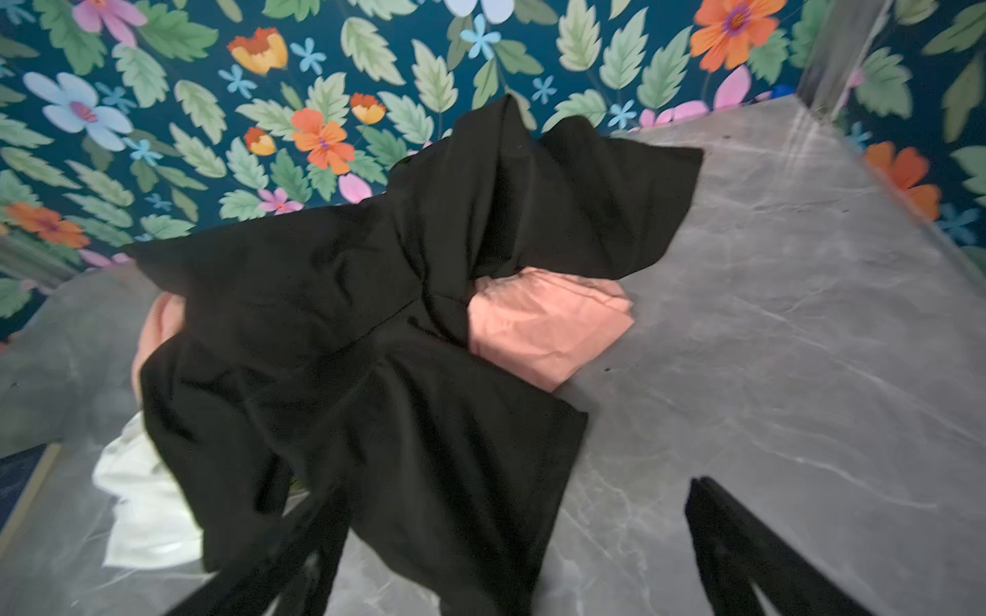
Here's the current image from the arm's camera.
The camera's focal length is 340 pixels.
What's the distance between the gripper's fingertips and the black garment at (320, 375), in cm? -> Around 20.3 centimeters to the black garment at (320, 375).
